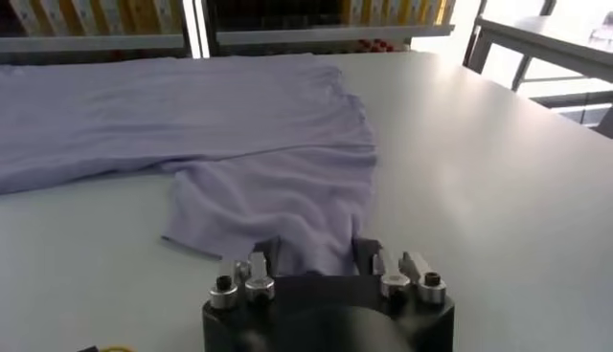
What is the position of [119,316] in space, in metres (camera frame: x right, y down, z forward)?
(-0.108, 0.077, 0.177)

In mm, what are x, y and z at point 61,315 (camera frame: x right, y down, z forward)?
(-139, 76, 176)

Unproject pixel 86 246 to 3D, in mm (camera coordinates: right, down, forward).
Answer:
(-149, 44, 209)

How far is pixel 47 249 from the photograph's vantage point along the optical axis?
0.205 m

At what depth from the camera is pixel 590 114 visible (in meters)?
2.053

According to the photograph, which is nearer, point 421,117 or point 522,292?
point 522,292

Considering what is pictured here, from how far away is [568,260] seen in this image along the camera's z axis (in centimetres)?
22.7

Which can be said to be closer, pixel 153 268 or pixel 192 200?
pixel 153 268

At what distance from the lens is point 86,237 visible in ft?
0.703

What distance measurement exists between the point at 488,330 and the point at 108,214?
0.265 m

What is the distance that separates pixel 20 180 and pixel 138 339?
18.9 cm

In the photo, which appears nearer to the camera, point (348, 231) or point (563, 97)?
point (348, 231)

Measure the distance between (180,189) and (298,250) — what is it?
107mm

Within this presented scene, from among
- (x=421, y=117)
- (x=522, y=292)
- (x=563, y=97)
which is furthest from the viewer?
(x=563, y=97)

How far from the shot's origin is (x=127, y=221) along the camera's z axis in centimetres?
22.8

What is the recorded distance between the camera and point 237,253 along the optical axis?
22.2 cm

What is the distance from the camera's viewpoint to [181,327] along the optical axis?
0.575ft

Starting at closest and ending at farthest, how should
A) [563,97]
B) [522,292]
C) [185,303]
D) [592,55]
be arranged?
[185,303], [522,292], [592,55], [563,97]

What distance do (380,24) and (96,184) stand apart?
1.126m

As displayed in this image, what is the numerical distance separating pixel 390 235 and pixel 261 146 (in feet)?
0.505

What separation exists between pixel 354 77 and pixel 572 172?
0.283 metres

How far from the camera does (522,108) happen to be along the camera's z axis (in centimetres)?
41.4

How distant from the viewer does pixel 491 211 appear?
0.261 metres
